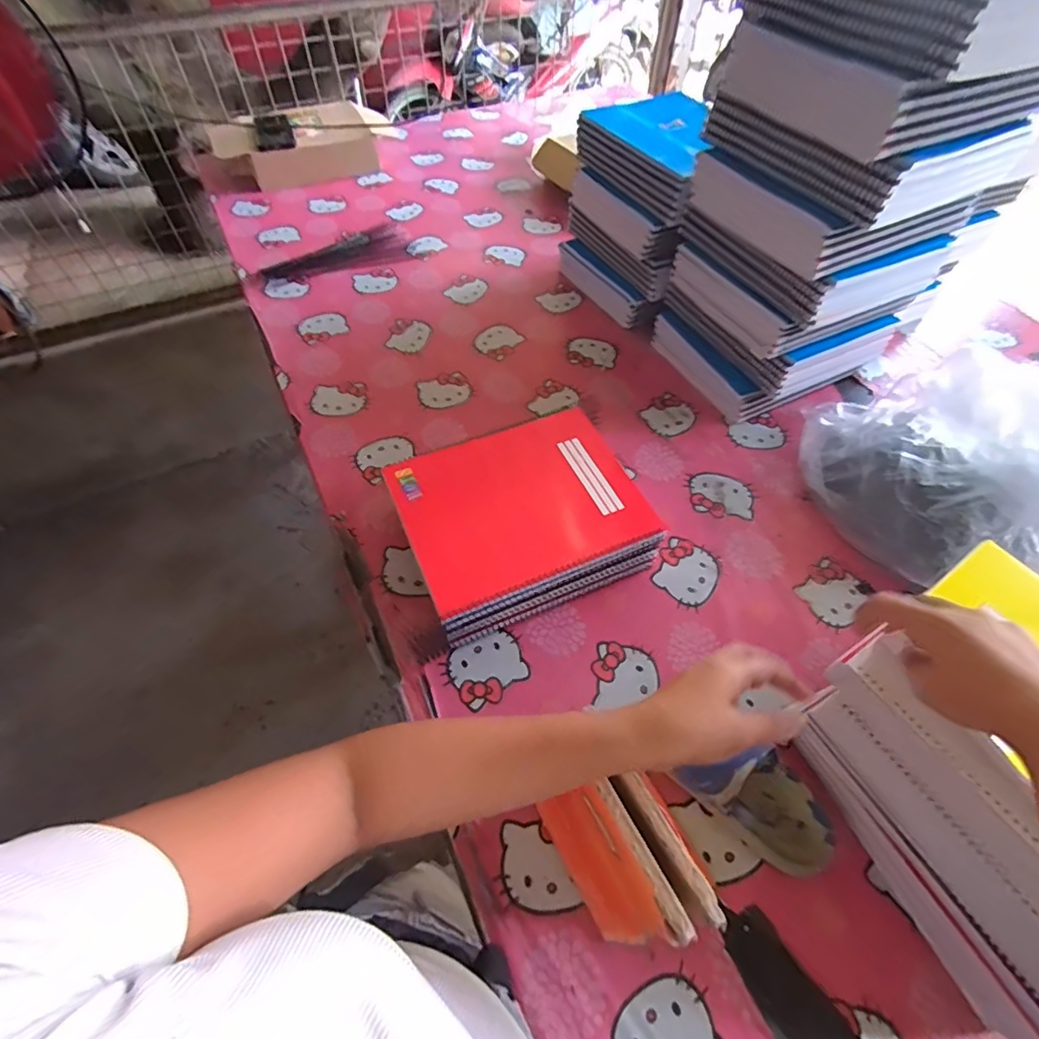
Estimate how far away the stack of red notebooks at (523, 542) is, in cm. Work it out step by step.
Endpoints: (420, 573), (636, 485)
True span ≈ 26.7 cm
Span in pixels = √((636 - 420)² + (573 - 485)²) = 233 px
Focal length ≈ 520 px
Distance from the camera = focal length × true span / span in pixels = 520 × 26.7 / 233 = 59.6 cm
